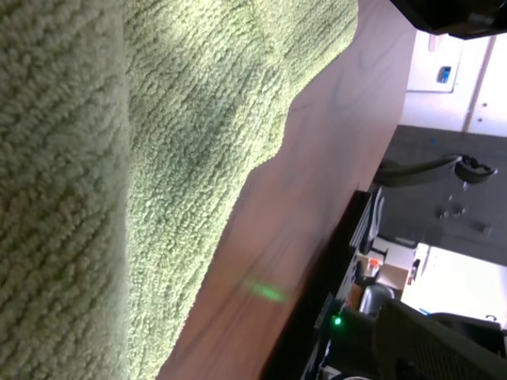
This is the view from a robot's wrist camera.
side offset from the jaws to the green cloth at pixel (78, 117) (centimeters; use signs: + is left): +3.0
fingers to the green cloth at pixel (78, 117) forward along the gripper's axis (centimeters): 0.9
